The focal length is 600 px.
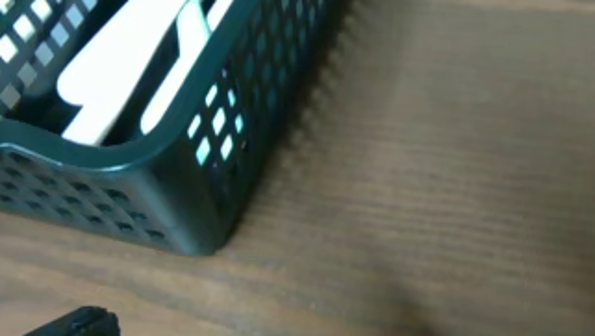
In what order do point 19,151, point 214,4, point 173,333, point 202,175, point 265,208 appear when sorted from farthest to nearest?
point 214,4 > point 265,208 > point 173,333 > point 202,175 > point 19,151

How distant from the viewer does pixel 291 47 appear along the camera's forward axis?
0.804 feet

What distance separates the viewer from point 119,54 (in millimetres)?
290

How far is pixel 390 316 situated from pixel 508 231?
56mm

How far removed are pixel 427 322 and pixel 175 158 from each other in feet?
0.34

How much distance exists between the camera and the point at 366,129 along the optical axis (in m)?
0.26

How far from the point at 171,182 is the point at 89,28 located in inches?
6.42

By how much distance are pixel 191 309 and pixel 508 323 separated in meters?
0.11

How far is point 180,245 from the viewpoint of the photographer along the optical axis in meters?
0.22

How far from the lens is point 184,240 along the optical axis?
0.714 feet

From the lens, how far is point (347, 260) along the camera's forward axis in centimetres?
22.6

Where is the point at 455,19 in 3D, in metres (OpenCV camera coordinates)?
(0.078, -0.074, 0.287)

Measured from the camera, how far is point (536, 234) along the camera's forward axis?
0.713 ft

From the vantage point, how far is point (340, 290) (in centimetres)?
22.0

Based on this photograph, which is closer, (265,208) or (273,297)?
(273,297)

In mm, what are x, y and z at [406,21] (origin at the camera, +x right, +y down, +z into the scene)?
(54, -73, 291)

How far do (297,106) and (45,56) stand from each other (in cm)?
11.9

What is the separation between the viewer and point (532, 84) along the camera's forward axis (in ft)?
0.84

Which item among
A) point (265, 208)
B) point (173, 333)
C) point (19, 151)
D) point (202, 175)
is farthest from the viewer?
point (265, 208)

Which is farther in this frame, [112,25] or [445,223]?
[112,25]

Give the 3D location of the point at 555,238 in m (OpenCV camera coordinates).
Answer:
(0.097, 0.027, 0.215)

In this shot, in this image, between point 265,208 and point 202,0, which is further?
point 202,0
